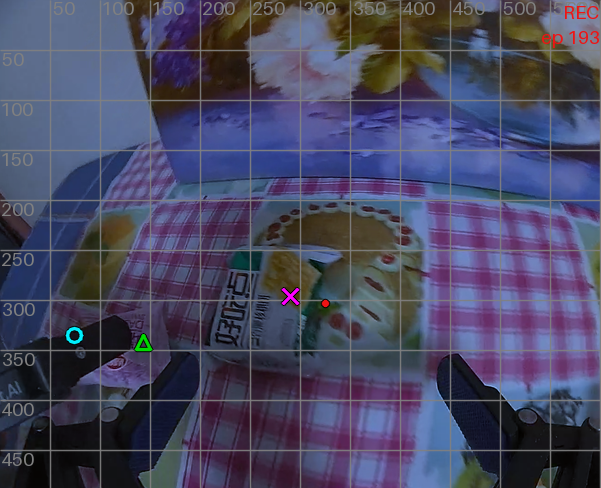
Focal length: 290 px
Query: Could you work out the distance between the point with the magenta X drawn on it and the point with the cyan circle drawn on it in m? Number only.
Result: 0.108
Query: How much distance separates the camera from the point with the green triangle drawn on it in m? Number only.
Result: 0.144
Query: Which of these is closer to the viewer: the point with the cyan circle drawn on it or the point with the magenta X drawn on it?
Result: point with the cyan circle drawn on it
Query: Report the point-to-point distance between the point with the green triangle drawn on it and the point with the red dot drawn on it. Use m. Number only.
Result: 0.113
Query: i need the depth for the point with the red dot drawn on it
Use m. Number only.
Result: 0.165
